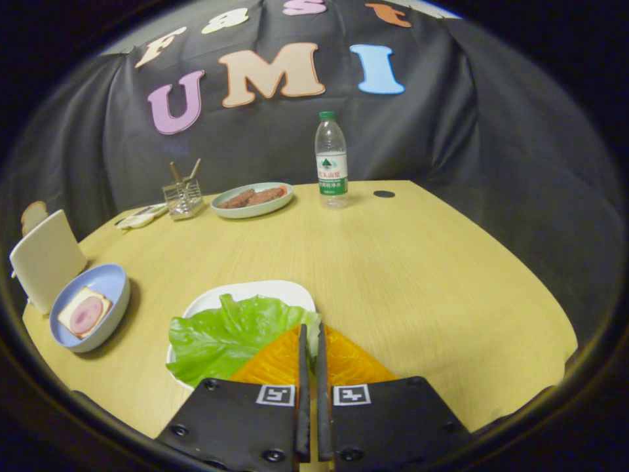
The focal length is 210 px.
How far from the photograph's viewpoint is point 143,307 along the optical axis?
0.211 meters

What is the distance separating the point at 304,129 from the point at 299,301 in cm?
70.7

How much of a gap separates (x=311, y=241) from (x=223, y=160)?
2.104ft

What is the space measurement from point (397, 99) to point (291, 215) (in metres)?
0.645

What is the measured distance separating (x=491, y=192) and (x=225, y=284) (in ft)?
3.406

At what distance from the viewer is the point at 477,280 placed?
21.0cm

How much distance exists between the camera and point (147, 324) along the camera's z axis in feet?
0.602

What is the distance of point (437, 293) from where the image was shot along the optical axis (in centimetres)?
20.4

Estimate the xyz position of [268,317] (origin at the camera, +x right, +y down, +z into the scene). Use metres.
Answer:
(-0.040, 0.080, 0.170)

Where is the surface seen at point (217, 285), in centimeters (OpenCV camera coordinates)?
(-12.8, 7.3, 25.5)

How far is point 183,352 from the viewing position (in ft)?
0.414

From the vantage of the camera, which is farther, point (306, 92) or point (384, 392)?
point (306, 92)

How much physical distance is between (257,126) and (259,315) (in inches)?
29.89

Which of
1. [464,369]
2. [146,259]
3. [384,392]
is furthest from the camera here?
[146,259]

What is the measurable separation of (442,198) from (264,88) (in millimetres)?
851

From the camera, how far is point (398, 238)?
0.325 m

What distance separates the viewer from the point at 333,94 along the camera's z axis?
0.604m

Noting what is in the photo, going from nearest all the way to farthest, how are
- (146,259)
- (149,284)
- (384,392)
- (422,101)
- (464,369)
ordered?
(384,392)
(464,369)
(149,284)
(146,259)
(422,101)

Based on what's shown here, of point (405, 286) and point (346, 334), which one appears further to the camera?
point (405, 286)

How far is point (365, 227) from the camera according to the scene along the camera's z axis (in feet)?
1.216

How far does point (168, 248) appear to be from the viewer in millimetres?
360

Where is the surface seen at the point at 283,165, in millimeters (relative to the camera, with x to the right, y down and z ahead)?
(-116, -303, 760)
